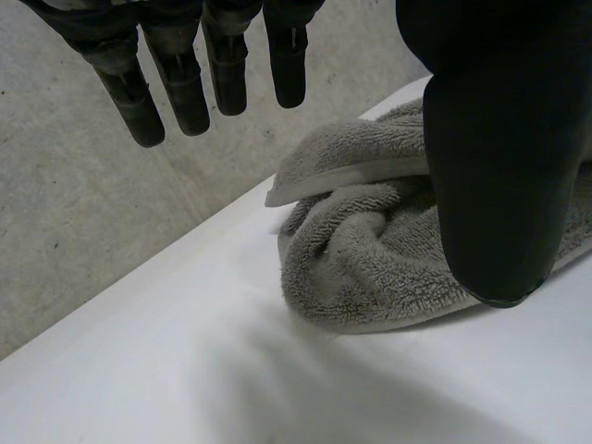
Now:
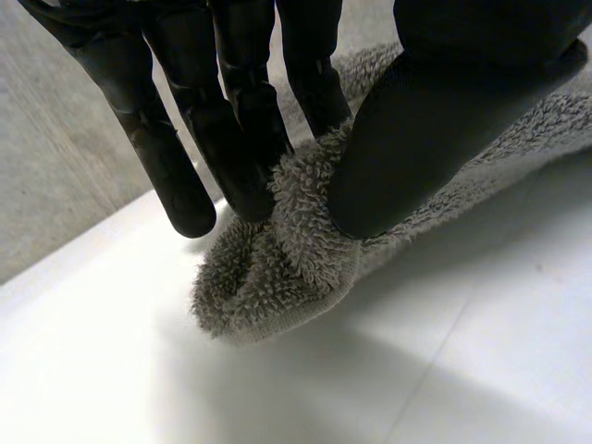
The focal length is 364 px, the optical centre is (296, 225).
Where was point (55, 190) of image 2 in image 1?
[158, 204]
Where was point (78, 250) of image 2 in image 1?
[174, 252]
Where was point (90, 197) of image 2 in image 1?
[183, 210]
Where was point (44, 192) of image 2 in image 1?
[150, 206]
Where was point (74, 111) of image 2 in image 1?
[173, 141]
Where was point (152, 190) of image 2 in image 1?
[231, 204]
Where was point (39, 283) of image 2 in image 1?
[147, 278]
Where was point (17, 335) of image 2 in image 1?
[135, 314]
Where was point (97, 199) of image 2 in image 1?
[189, 211]
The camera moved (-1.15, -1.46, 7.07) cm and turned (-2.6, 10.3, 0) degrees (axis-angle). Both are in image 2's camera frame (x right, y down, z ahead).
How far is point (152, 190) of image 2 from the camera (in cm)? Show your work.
Same point in image 1: (231, 204)
Lens distortion: small
With the camera's turn undone = (231, 204) rotated by (2.6, -10.3, 0) degrees = (160, 186)
Disparity in x = 160 - 152 = 8 px, too small to triangulate
Estimated depth ≈ 59.7 cm
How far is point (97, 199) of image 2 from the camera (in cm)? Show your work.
Same point in image 1: (189, 211)
Lens distortion: small
With the camera's turn undone = (189, 211) rotated by (2.6, -10.3, 0) degrees = (113, 193)
Disparity in x = 113 - 97 = 16 px
Pixels from centre = 113 - 296 = -183 px
Depth = (focal length · move right - pixels from centre · move ahead) / disparity = (364 · (-1.15) - (-183) · 7.07) / 16 = (-418.6 - (-1293.81)) / 16 = 875.21 / 16 = 54.7 cm
